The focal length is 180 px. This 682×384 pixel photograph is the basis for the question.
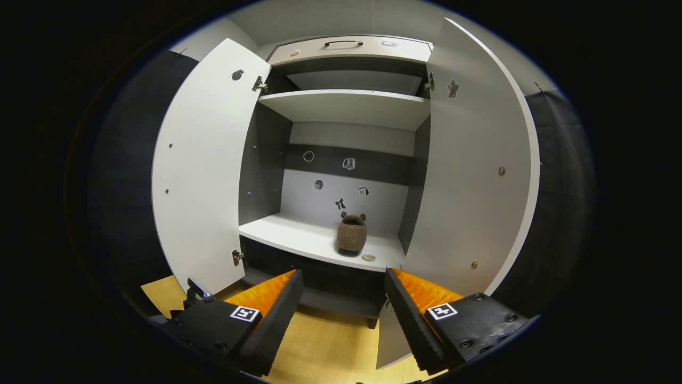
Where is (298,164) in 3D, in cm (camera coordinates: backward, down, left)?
(-66.6, -14.8, 18.0)

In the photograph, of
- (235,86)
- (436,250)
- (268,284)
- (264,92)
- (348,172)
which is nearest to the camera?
(268,284)

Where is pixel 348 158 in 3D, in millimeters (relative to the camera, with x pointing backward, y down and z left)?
(-627, -162, -23)

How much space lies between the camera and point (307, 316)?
1.428 feet

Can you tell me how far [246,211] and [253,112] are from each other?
354 millimetres

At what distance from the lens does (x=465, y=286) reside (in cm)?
11.2

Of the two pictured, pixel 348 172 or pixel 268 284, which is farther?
pixel 348 172

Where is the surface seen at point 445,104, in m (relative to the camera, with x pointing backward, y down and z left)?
(-0.222, -0.189, -0.189)

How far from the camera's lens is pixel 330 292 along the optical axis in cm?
46.1

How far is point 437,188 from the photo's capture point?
0.858ft

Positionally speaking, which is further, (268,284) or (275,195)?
(275,195)

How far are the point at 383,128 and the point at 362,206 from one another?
0.35 m

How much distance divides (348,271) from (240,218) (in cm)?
45.0

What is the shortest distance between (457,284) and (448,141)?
23.8cm

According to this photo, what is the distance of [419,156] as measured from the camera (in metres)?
0.48

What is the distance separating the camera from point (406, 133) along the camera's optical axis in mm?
573

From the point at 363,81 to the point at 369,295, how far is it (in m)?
0.86

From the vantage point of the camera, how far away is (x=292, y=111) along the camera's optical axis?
51.5 cm

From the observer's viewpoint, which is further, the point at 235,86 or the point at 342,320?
the point at 342,320

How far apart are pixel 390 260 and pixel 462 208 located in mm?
281

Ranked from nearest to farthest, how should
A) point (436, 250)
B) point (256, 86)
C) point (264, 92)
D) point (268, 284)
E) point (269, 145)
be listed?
1. point (268, 284)
2. point (436, 250)
3. point (256, 86)
4. point (264, 92)
5. point (269, 145)

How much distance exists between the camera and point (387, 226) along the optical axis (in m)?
0.62

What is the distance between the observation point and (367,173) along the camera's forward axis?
618 millimetres
